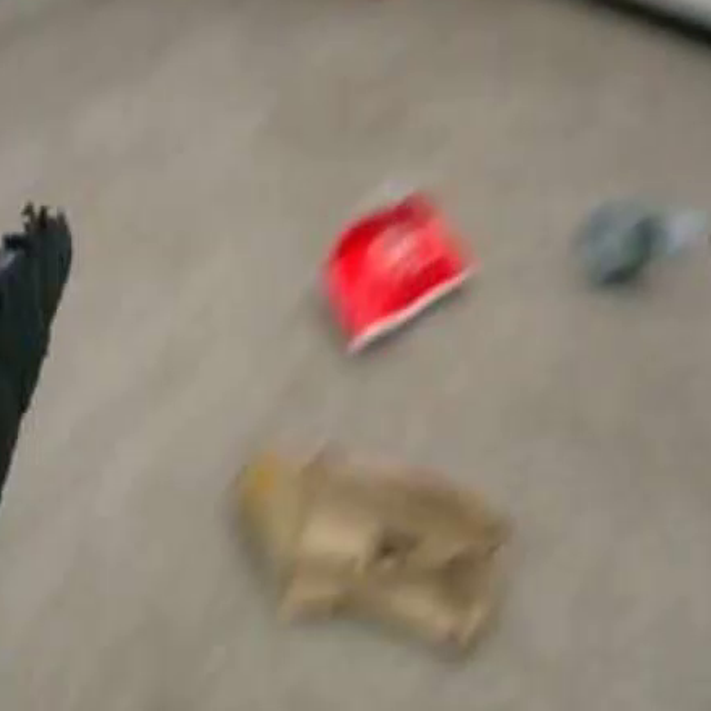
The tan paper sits 55 centimeters from the camera.
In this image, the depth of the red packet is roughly 76 centimeters.
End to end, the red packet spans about 15 centimeters.
